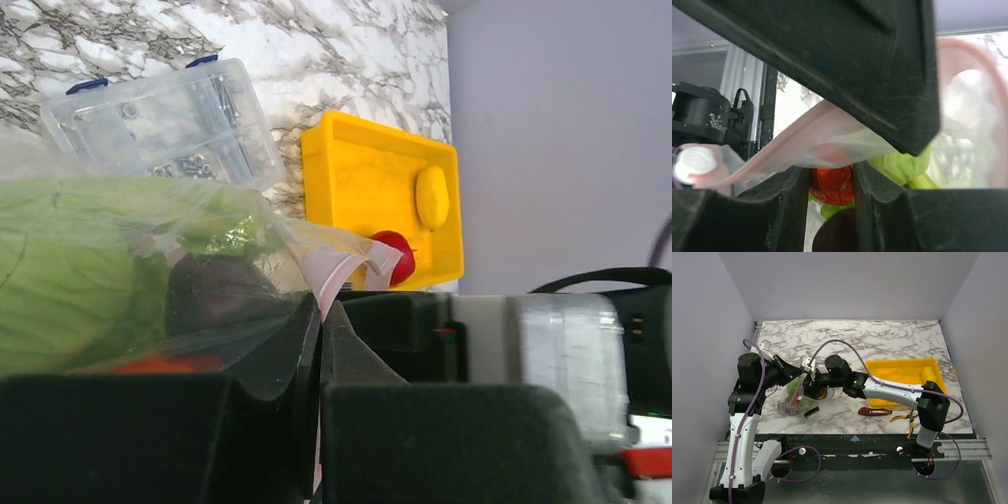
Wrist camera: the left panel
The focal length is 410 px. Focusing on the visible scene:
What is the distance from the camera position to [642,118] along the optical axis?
71.9cm

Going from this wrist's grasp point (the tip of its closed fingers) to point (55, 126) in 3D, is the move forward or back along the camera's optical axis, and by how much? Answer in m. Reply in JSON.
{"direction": "forward", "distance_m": 0.163}

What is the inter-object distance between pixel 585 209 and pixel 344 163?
493 mm

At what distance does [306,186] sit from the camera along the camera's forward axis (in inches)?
21.45

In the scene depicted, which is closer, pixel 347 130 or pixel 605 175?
pixel 347 130

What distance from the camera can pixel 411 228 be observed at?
0.753 metres

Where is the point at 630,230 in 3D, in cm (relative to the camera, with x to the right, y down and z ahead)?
(52.7, -4.6, 73.4)

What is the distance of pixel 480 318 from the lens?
15.7 cm

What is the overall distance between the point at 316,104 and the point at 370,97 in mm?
138

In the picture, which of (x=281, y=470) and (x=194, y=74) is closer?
(x=281, y=470)

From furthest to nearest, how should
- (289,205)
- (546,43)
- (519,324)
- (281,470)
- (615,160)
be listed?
(546,43), (615,160), (289,205), (519,324), (281,470)

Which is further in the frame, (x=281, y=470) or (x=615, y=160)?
(x=615, y=160)

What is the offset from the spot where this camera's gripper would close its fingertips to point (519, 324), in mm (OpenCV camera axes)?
(69, 4, -8)

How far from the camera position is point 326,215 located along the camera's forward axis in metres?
0.516

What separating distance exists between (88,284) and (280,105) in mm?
370

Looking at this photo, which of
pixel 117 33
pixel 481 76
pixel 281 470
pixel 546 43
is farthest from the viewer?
pixel 481 76

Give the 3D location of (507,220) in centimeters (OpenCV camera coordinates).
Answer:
(35.9, -7.9, 87.0)

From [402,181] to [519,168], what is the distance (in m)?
0.292

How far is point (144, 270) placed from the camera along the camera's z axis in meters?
0.225

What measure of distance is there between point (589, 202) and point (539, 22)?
0.378 metres

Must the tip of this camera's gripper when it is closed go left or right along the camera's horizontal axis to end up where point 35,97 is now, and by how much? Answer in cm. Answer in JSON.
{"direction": "left", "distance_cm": 23.5}

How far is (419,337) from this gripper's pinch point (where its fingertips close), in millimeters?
39

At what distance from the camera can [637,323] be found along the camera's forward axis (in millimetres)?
166

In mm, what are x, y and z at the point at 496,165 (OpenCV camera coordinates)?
(340, -197, 879)

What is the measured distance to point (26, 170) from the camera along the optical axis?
1.031 feet

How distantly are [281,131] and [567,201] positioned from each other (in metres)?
0.589

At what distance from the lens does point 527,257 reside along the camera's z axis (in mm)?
848
